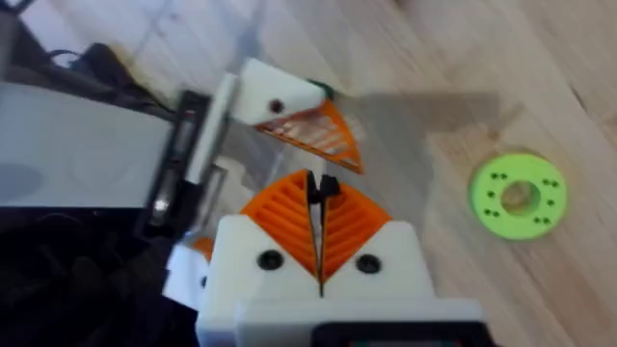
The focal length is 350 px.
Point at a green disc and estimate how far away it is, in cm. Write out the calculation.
Pixel: (523, 222)
Endpoints: (517, 153), (517, 239)
Apparent size = 239 - 153 = 86 px
Real size ≈ 8.9 cm
Depth = focal length × real size / apparent size = 350 × 8.9 / 86 = 36.2 cm
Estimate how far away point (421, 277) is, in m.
0.133
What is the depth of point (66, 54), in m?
0.422
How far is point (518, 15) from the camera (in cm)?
34.4
